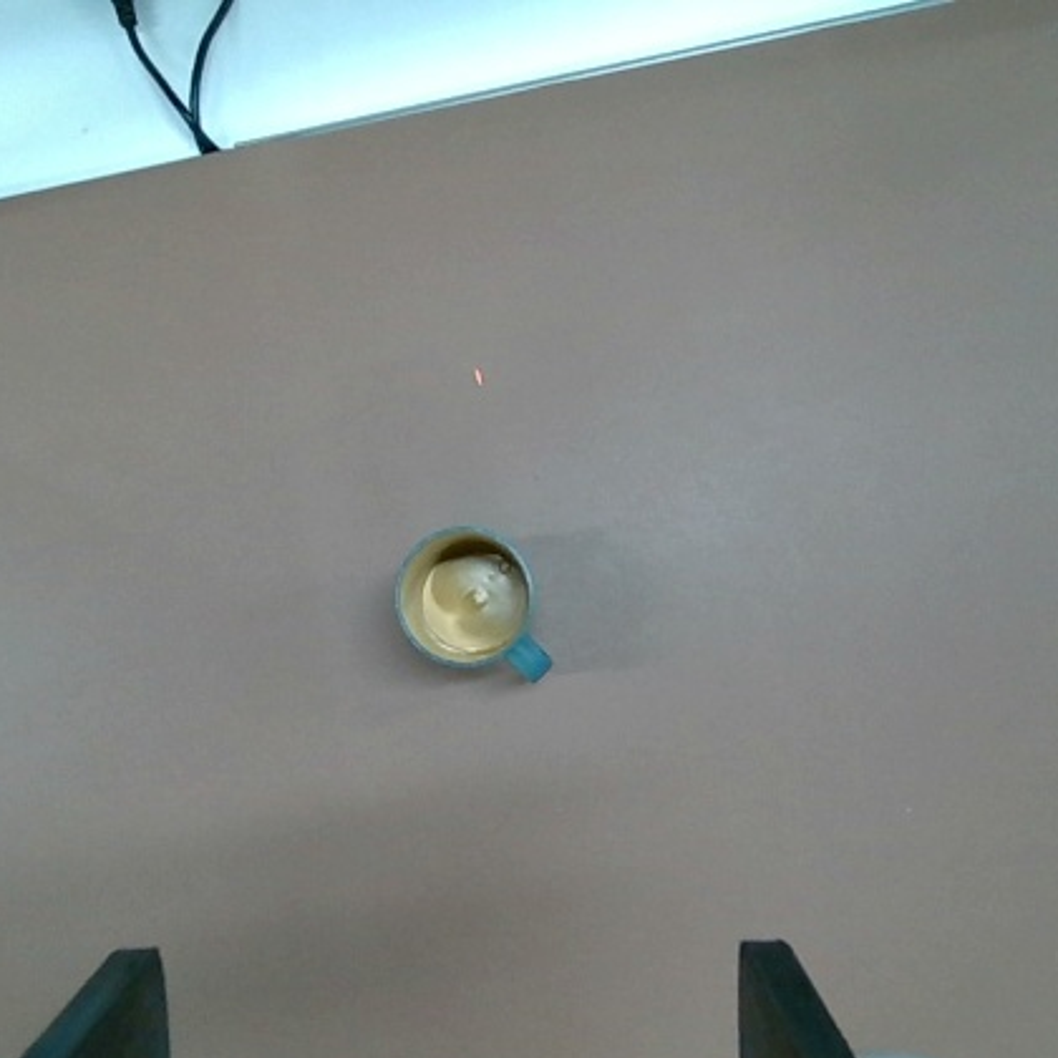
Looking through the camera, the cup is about 67 cm away.
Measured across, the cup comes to 9 cm.
